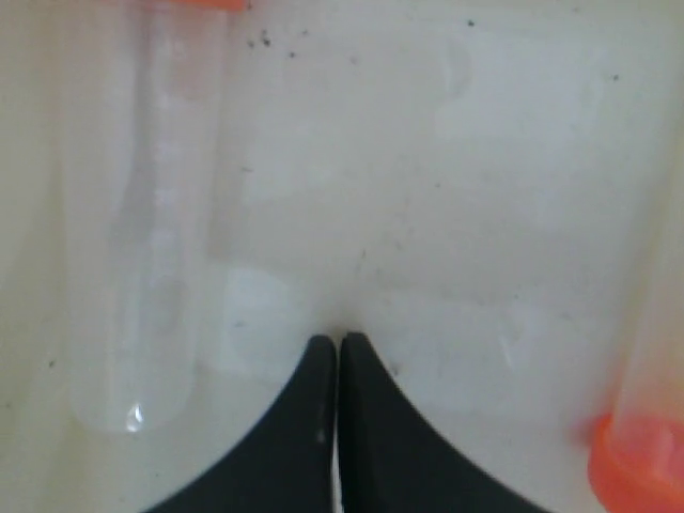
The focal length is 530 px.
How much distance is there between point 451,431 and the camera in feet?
0.439

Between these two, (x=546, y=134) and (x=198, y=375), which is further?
(x=198, y=375)

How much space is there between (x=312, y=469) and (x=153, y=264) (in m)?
0.075

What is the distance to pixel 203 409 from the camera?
0.457 feet

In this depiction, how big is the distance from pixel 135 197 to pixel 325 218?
4.3 centimetres

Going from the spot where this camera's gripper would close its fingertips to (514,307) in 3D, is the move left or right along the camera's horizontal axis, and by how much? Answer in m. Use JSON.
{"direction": "right", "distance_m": 0.041}

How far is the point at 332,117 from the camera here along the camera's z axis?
0.113m

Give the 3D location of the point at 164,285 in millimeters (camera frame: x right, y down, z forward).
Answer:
(-43, 12, 128)

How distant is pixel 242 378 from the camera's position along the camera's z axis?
135 millimetres

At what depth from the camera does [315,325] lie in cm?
12.9

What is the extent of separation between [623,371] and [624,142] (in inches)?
2.08

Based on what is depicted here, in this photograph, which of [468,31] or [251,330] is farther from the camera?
[251,330]

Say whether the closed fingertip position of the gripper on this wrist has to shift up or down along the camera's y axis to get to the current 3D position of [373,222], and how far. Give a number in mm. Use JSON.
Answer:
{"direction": "up", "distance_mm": 35}

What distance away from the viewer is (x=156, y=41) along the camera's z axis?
0.349 ft

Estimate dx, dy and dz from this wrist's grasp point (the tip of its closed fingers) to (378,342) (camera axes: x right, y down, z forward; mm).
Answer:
(10, -6, 8)

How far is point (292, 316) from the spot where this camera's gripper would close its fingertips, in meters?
0.019

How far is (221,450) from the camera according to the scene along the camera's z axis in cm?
14.3

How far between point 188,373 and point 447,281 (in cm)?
7.0

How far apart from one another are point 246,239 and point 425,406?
61 mm

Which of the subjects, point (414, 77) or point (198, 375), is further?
point (198, 375)

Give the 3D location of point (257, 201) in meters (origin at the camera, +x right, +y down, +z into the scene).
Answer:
(-0.019, -0.008, 0.120)

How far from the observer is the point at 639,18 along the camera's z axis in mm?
101

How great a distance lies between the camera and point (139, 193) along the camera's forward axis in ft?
0.390

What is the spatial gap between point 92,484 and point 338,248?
9.7 cm

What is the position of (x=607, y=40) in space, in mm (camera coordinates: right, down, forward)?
(52, -38, 103)
